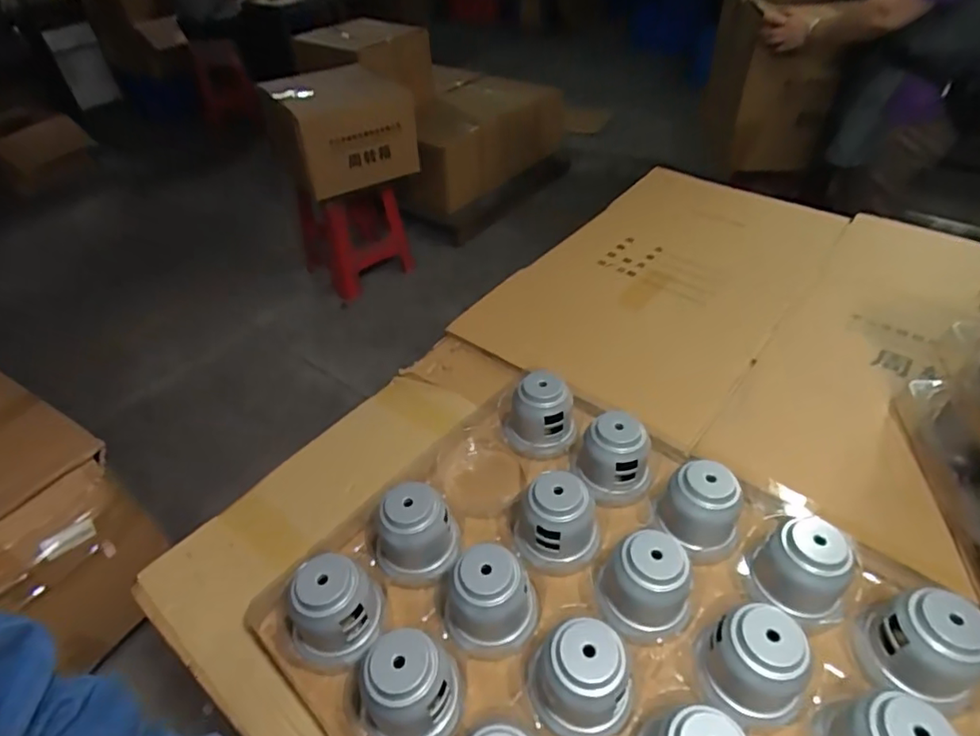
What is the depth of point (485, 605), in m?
0.486
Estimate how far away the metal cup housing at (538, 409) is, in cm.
68.9
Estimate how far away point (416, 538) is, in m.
0.539
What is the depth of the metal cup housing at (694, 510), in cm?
57.5
